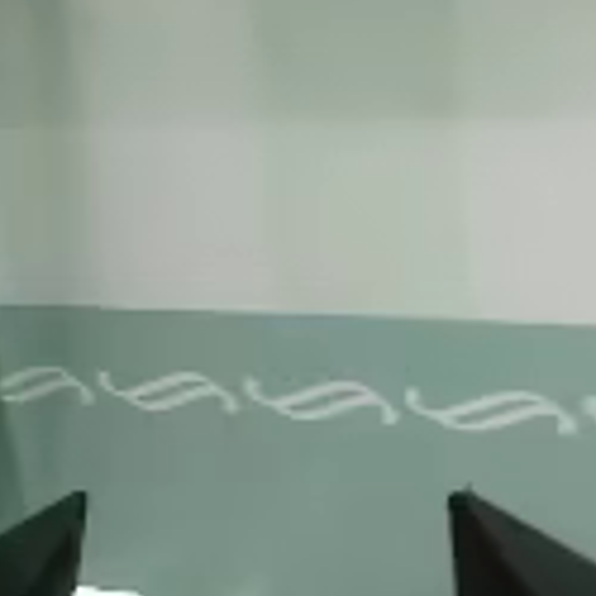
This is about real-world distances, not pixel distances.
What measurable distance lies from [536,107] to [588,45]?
1.4 cm

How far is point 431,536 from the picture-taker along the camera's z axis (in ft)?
0.782

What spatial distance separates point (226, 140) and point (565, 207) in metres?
0.068

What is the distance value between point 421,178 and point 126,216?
6.5 cm

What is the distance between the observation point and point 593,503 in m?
0.224

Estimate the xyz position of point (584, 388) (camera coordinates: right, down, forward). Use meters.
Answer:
(0.056, 0.018, 0.218)

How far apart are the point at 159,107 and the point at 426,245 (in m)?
0.062

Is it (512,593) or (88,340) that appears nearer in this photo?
(512,593)

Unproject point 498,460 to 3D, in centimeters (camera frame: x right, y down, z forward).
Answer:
(4.2, 3.4, 22.8)

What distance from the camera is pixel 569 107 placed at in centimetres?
20.3

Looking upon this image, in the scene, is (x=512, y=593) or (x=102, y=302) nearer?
(x=512, y=593)

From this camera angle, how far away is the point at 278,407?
0.240 m

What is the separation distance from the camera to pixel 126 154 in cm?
23.1

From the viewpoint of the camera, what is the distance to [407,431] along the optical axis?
9.14 inches

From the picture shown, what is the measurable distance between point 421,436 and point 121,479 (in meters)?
0.075

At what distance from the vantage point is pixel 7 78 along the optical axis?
234mm

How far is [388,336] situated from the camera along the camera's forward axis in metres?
0.227

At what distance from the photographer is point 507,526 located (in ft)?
0.584

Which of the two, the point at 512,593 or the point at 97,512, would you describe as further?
the point at 97,512

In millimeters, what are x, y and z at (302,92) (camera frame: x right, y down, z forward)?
(1, -40, 216)

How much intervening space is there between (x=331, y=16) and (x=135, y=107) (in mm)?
46
